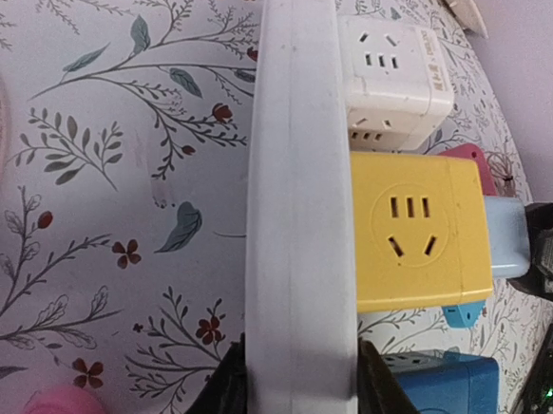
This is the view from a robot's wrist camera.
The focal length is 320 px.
<question>How far does the camera sit from the pink plug seen at (64, 404) (millimetres)?</question>
<answer>Looks like 83 mm.</answer>
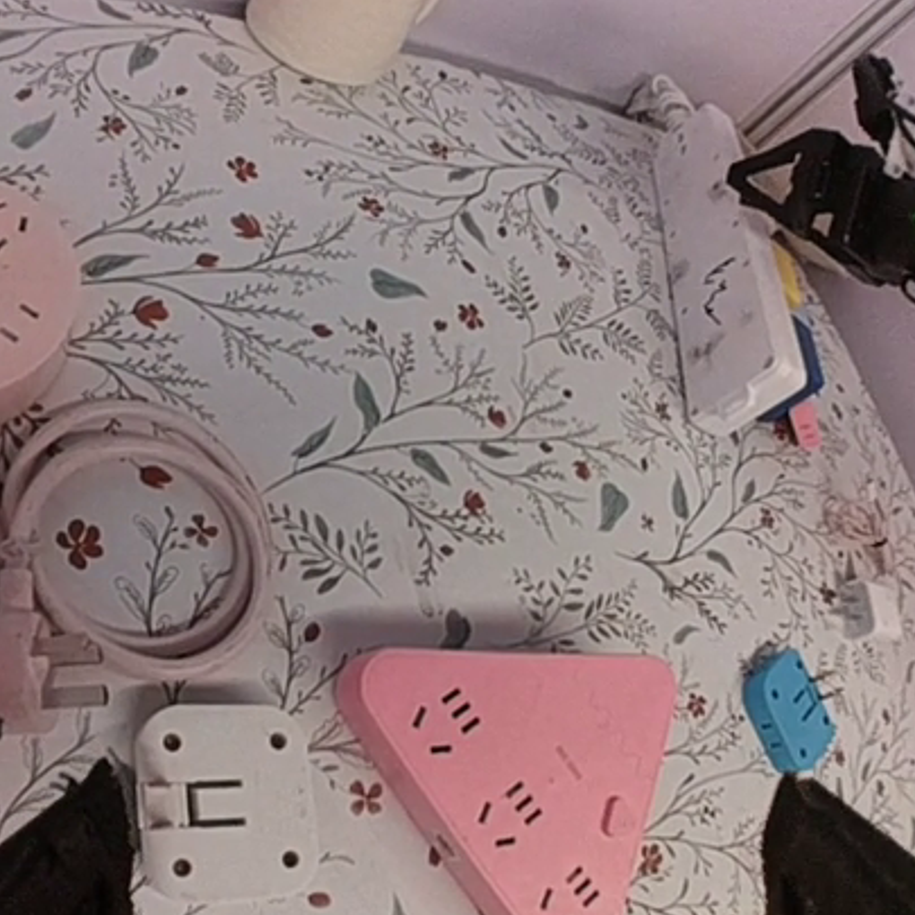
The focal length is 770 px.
<question>How far does the camera sit from the white plug seen at (222, 769) (millimetres)?</question>
<answer>Looks like 222 mm.</answer>
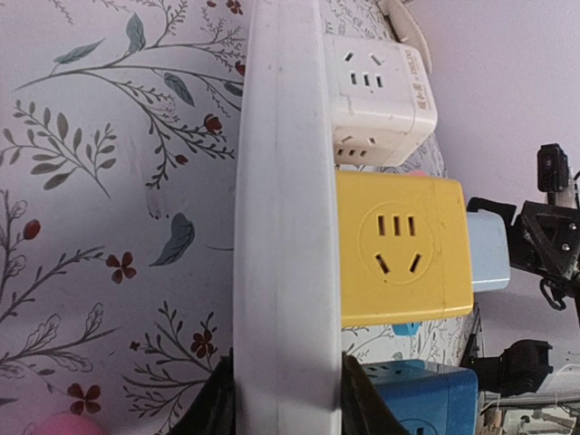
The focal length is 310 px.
<question>How far does the camera sit from the pink plug seen at (63, 423) (millimetres)?</question>
<answer>Looks like 73 mm.</answer>
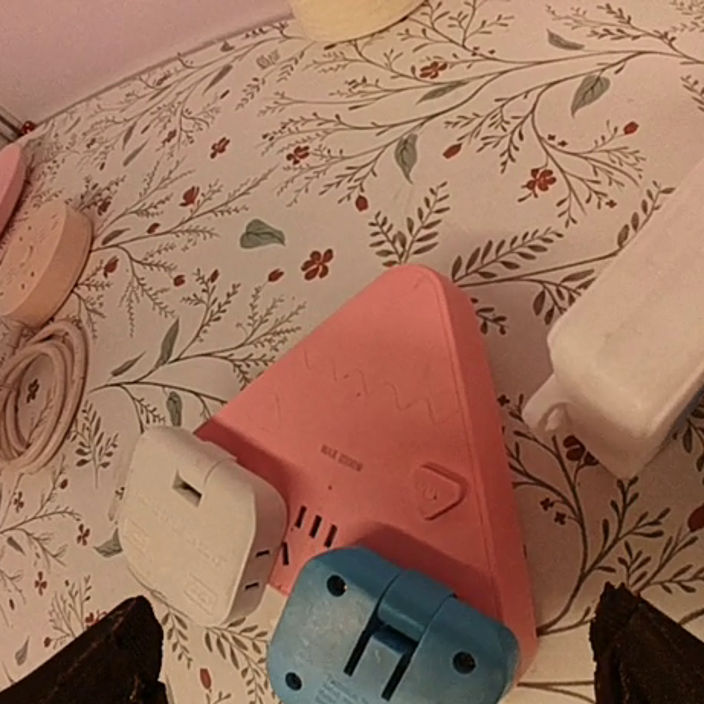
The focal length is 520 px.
<question>How far does the camera sit from the white power strip seen at (658, 329) (millimetres)?</question>
<answer>Looks like 90 mm.</answer>
